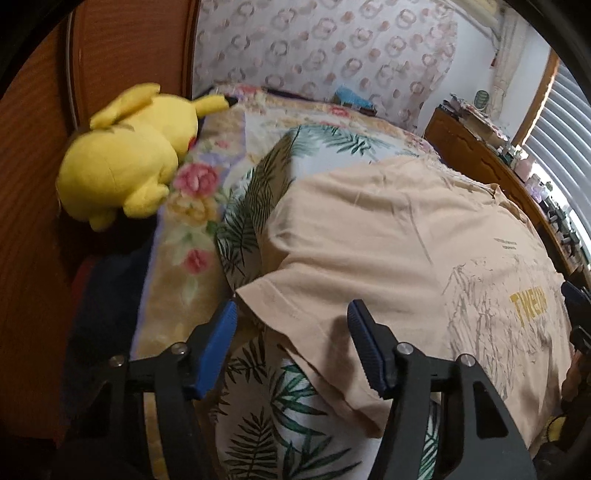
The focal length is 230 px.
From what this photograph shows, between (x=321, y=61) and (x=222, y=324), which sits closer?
(x=222, y=324)

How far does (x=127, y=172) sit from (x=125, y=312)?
0.744 feet

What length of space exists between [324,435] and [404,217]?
0.182 metres

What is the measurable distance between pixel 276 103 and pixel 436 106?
1.763 meters

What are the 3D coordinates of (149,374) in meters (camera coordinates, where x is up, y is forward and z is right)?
(-0.047, 0.060, -0.052)

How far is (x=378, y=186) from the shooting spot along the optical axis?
0.205 meters

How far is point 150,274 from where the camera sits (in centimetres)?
33.6

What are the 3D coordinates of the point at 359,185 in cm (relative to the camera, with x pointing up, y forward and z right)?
(5.6, 20.3, 6.2)

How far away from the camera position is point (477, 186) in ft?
1.059

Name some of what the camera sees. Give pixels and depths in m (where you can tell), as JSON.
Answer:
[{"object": "palm-leaf sheet", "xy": [266, 414]}, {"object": "shirt", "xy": [388, 236], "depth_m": 0.172}, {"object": "yellow plush toy", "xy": [126, 163], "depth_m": 0.271}]

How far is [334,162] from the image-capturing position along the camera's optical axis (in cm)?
23.1

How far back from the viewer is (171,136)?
39.0cm

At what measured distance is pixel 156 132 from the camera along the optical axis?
354 millimetres

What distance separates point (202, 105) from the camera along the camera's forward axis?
0.479m

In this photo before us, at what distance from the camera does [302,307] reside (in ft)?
0.402

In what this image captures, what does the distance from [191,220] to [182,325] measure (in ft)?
0.661

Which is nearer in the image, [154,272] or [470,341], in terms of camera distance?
[470,341]

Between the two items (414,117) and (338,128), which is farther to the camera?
(414,117)
